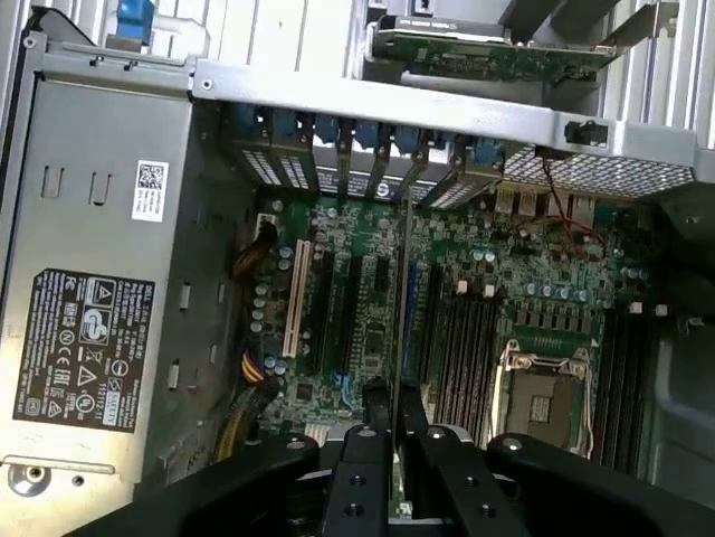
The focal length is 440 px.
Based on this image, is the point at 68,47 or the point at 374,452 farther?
the point at 68,47

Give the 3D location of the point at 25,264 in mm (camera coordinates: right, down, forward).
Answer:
(-138, -4, 181)

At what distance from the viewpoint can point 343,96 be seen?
0.186 meters

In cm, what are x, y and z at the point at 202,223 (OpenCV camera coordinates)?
(-7.7, -2.5, 22.1)

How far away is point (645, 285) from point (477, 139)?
0.226 m

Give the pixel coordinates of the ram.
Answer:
(399, 335)

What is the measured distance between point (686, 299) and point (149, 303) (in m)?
0.363

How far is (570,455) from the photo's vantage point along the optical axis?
97mm

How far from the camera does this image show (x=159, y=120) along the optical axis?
0.186 metres

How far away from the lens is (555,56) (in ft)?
0.938

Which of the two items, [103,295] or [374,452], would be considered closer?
[374,452]

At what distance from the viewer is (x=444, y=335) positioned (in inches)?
13.30

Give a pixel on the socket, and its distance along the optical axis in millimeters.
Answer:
[541, 397], 339 millimeters

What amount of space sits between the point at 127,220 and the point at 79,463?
0.338 ft

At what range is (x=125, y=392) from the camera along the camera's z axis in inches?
7.22

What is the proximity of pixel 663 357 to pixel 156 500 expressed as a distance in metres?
0.384

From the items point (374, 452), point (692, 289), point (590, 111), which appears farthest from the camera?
point (590, 111)

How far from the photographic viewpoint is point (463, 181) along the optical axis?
0.249 meters

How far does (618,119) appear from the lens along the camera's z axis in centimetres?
36.8
